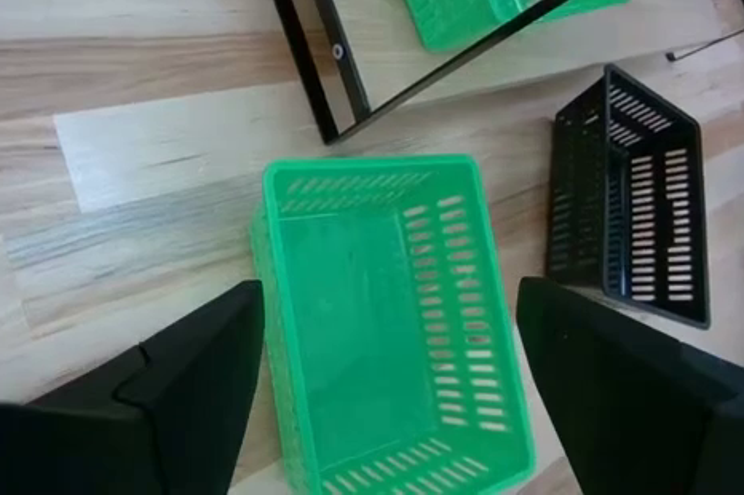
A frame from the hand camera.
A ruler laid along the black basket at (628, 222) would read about 15.9 cm.
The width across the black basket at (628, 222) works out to 10.7 cm.
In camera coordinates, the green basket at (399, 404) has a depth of 27.7 cm.
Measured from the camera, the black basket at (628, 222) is 39.2 cm away.
